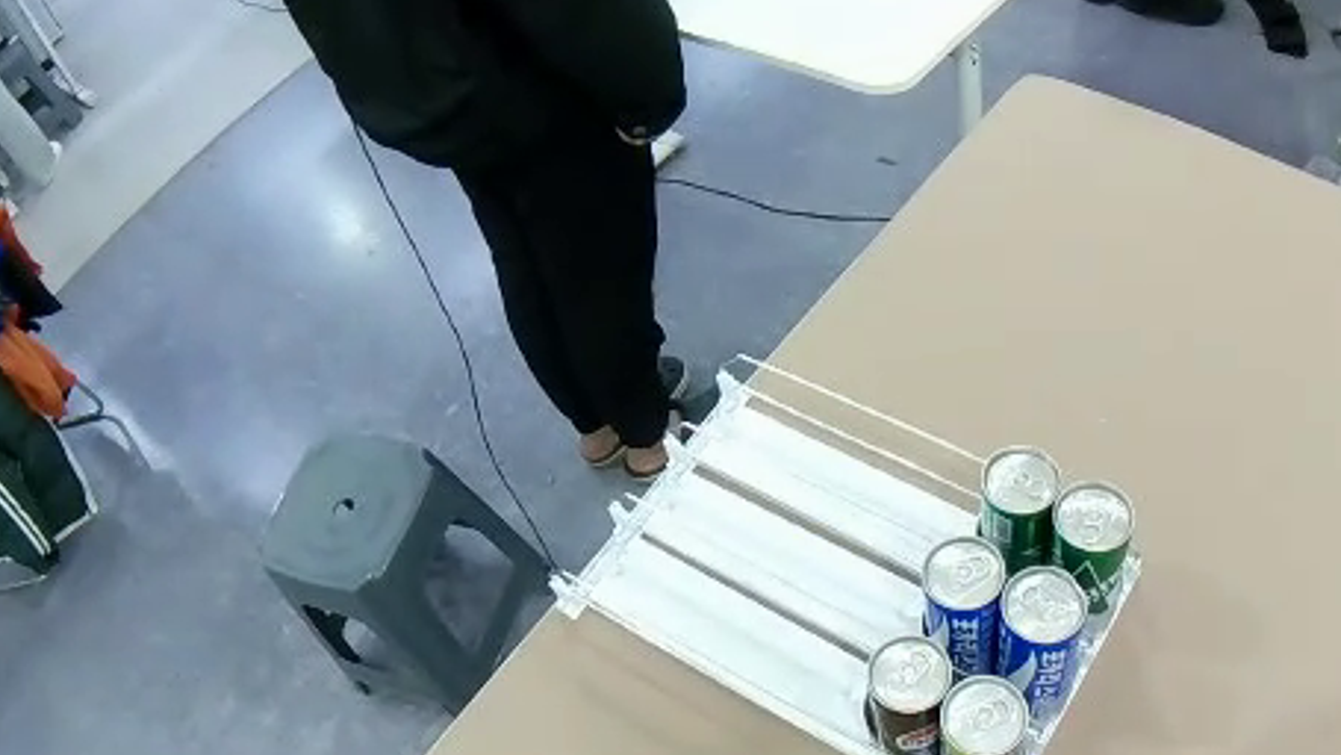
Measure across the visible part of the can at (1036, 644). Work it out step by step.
True span: about 4.9 cm
Edge pixels: (1000, 640), (1079, 649)
Span in pixels = sqrt((1079 - 1000)^2 + (649 - 640)^2) = 80 px
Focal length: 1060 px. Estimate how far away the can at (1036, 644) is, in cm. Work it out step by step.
Distance from the camera = focal length * true span / span in pixels = 1060 * 4.9 / 80 = 64.9 cm
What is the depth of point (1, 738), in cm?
188.6
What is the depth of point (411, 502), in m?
1.498
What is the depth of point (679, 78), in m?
1.215
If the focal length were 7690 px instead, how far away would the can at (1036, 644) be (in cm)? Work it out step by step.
Distance from the camera = focal length * true span / span in pixels = 7690 * 4.9 / 80 = 471.0 cm
